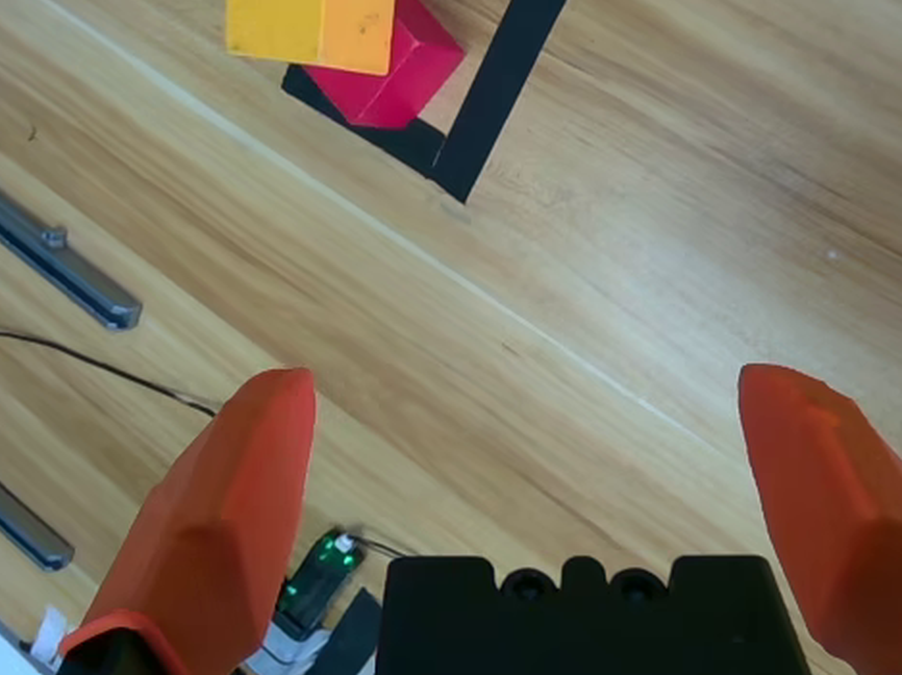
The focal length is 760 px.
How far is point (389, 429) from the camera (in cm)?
35.6
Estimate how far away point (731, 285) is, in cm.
27.8
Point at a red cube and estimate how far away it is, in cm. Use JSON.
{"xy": [379, 102], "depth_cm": 27.6}
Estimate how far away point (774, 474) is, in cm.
13.1
